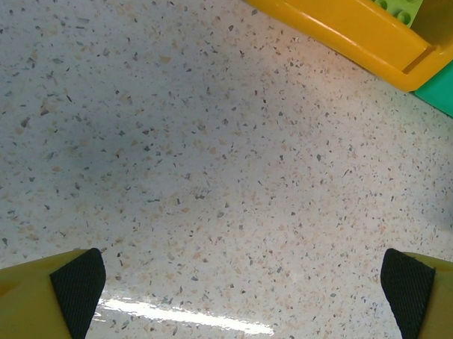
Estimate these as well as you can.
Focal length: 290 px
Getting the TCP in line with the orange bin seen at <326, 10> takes four centimetres to the right and seven centimetres up.
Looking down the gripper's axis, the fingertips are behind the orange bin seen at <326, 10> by nine centimetres.
